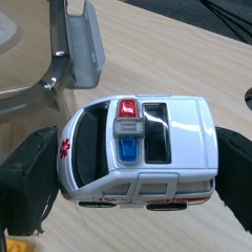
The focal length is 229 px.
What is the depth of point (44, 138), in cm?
8.3
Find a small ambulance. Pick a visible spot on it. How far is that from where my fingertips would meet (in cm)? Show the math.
Where the fingertips would meet: pixel (130, 139), depth ≈ 11.2 cm
Small ambulance: pixel (136, 152), depth ≈ 7.4 cm
Forward = object depth - fingertip depth = 7.4 - 11.2 = -3.8 cm
Right of the fingertips ≈ -0.1 cm
Down from the fingertips ≈ 0.2 cm
Distance = √(forward² + right² + down²) = √((-3.8)² + (-0.1)² + 0.2²) = 3.8 cm
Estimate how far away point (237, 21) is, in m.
1.322
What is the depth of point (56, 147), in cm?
9.0
